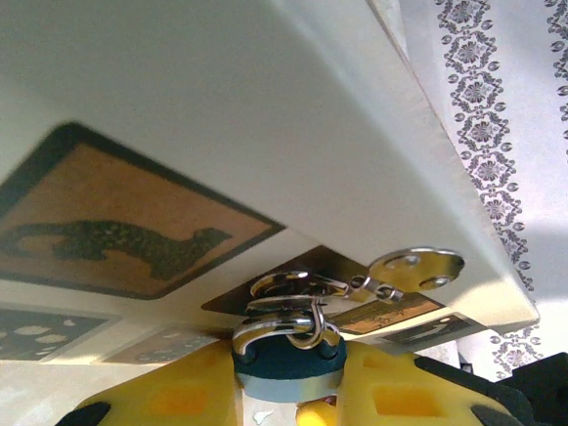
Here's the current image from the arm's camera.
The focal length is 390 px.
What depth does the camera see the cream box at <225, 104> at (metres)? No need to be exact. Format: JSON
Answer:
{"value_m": 0.03}
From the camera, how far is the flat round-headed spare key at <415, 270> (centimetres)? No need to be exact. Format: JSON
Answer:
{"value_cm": 7}
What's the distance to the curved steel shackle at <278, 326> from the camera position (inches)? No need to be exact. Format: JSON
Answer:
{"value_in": 3}
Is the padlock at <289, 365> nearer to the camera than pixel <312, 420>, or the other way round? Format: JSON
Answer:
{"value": "padlock at <289, 365>"}
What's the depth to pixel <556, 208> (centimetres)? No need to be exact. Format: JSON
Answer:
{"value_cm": 54}
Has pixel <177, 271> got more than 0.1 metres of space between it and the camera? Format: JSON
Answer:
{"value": false}
